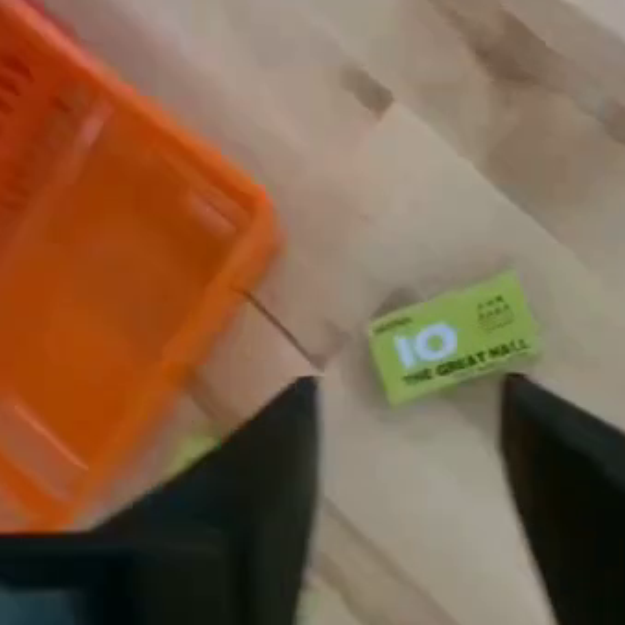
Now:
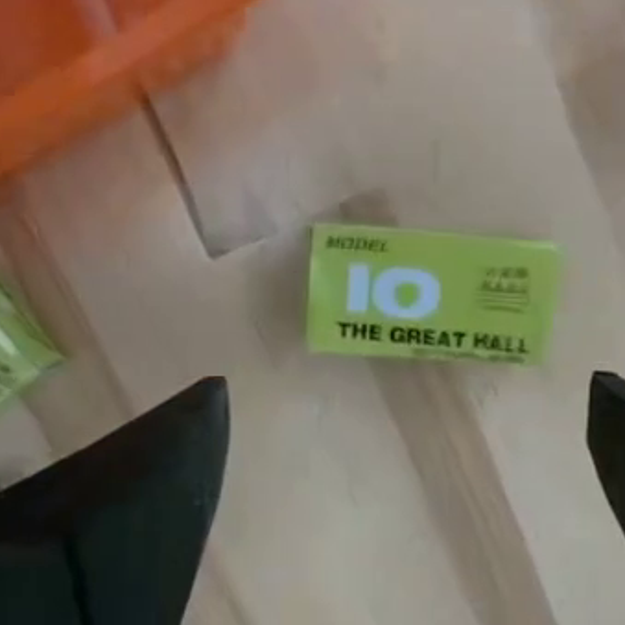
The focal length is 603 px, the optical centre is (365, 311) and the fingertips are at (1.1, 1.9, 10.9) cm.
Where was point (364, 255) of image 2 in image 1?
[400, 330]
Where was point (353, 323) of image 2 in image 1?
[412, 374]
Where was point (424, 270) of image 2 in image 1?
[440, 322]
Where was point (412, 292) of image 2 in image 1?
[438, 339]
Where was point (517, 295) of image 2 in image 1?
[503, 313]
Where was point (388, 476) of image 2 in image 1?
[489, 469]
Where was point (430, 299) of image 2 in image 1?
[451, 339]
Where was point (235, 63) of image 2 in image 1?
[287, 251]
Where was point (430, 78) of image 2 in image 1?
[400, 207]
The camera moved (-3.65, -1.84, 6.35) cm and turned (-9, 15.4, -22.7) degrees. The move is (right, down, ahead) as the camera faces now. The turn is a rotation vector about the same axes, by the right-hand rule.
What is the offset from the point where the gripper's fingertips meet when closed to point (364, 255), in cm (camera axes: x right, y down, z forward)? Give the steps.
Match in image 1: (400, 330)
Lens distortion: small
Without the rotation = (400, 330) rotated by (9, -15.4, 22.7) degrees = (248, 216)
Parallax in x = 248 - 364 = -116 px
Pixels from centre = 248 - 365 = -117 px
Depth = (focal length * move right - pixels from centre * move ahead) / parallax = (603 * (-3.65) - (-117) * 6.35) / (-116) = (-2200.95 - (-742.95)) / (-116) = -1458 / (-116) = 12.6 cm
Right of the camera = (x - centre x) * depth / focal length = (364 - 365) * 12.6 / 603 = 0.0 cm
Down from the camera = (y - centre y) * depth / focal length = (255 - 311) * 12.6 / 603 = -1.2 cm
From the fingertips = (right, down, depth) - fingertips = (0.0, -1.2, 12.6) - (1.1, 1.9, 10.9) = (-1.1, -3.1, 1.7) cm
Is that point where the fingertips would close? no
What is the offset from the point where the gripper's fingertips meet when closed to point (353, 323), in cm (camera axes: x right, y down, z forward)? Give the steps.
Match in image 1: (412, 374)
Lens distortion: small
Without the rotation = (412, 374) rotated by (9, -15.4, 22.7) degrees = (243, 262)
Parallax in x = 243 - 353 = -110 px
Pixels from centre = 243 - 365 = -122 px
Depth = (focal length * move right - pixels from centre * move ahead) / parallax = (603 * (-3.65) - (-122) * 6.35) / (-110) = (-2200.95 - (-774.7)) / (-110) = -1426.25 / (-110) = 13.0 cm
Right of the camera = (x - centre x) * depth / focal length = (353 - 365) * 13.0 / 603 = -0.3 cm
Down from the camera = (y - centre y) * depth / focal length = (323 - 311) * 13.0 / 603 = 0.3 cm
From the fingertips = (right, down, depth) - fingertips = (-0.3, 0.3, 13.0) - (1.1, 1.9, 10.9) = (-1.4, -1.6, 2.1) cm
Is that point where the fingertips would close? no
